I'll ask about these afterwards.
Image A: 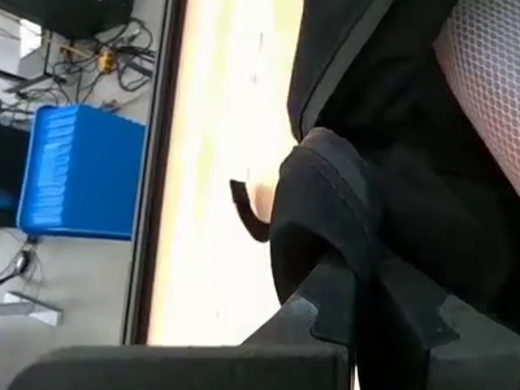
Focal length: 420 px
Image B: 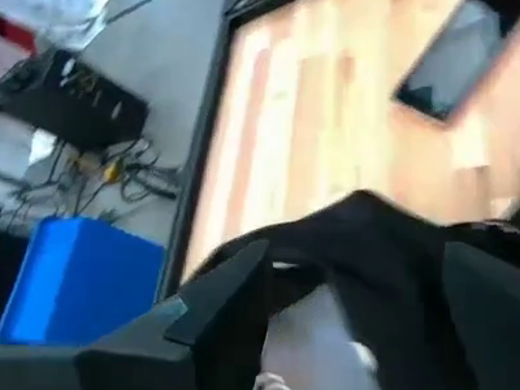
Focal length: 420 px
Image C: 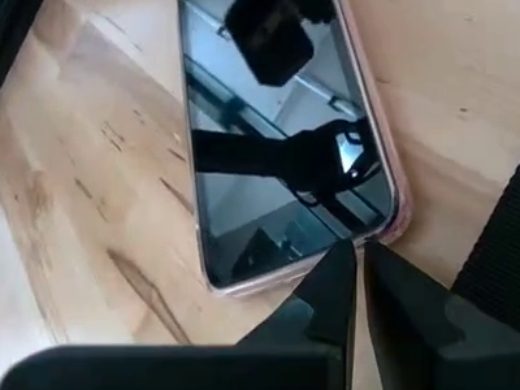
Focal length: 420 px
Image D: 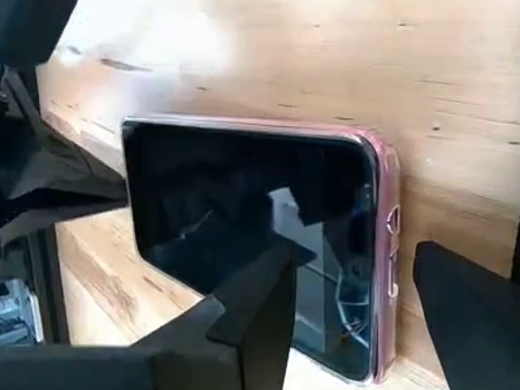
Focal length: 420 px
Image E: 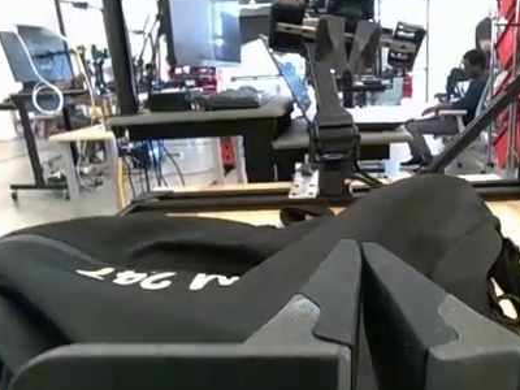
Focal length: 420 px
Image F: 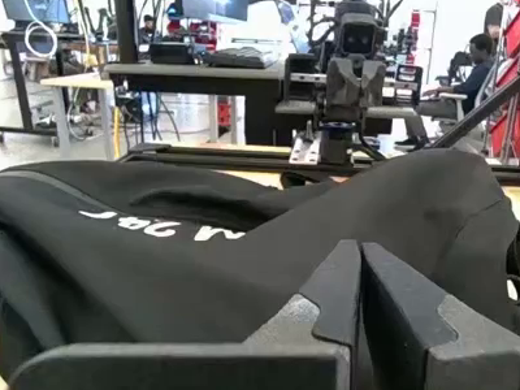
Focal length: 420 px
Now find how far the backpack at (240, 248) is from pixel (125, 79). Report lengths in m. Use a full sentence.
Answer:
A straight line from pixel (125, 79) to the backpack at (240, 248) would be 0.99 m long.
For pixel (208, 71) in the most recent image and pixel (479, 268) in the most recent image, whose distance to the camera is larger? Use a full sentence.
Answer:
Between pixel (479, 268) in the most recent image and pixel (208, 71) in the most recent image, the one that lies farther from the camera is pixel (208, 71) in the most recent image.
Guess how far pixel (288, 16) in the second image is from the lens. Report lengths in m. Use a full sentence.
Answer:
Relative to the camera, pixel (288, 16) in the second image sits at a depth of 0.61 m.
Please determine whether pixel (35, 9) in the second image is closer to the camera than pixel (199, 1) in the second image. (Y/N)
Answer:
N
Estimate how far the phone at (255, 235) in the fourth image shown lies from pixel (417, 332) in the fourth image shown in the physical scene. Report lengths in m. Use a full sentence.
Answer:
The direct distance between pixel (417, 332) in the fourth image shown and the phone at (255, 235) in the fourth image shown works out to 0.06 m.
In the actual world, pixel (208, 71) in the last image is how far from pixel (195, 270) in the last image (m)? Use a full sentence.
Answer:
The vector from pixel (208, 71) in the last image to pixel (195, 270) in the last image has a length of 0.90 m.
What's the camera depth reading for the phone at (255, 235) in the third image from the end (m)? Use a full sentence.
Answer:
The estimated depth of the phone at (255, 235) in the third image from the end from the camera is 0.14 m.
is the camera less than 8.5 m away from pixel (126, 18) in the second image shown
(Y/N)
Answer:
Y
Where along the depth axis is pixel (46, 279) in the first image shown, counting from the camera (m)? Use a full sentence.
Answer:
The depth of pixel (46, 279) in the first image shown is 2.68 m.
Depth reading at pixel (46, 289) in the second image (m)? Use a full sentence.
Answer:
From the lens, pixel (46, 289) in the second image is about 1.45 m away.
